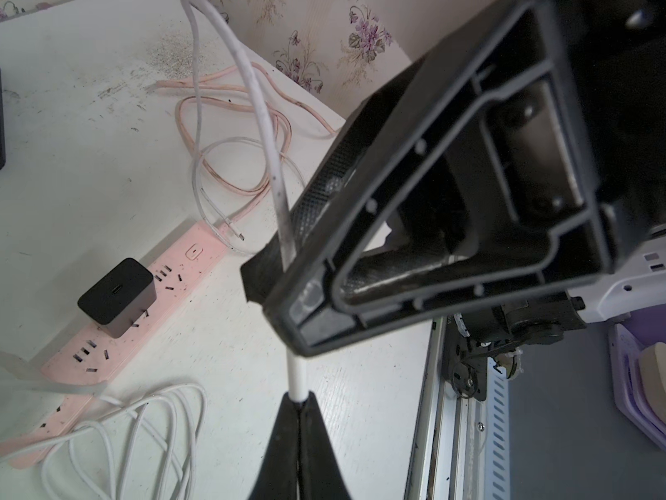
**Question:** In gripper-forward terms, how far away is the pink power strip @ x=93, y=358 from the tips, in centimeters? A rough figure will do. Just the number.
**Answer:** 11

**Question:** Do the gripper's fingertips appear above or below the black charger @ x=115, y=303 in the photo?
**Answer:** below

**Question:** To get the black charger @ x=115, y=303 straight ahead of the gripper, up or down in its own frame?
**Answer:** down

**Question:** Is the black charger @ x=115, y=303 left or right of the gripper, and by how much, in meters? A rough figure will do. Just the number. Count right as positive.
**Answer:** -0.14

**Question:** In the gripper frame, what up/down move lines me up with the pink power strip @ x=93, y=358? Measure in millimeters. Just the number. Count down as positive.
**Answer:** 94

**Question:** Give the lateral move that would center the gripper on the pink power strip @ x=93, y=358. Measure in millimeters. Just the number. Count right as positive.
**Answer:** -172

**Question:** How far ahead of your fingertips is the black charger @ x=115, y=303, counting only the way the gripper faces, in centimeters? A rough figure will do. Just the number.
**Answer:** 11

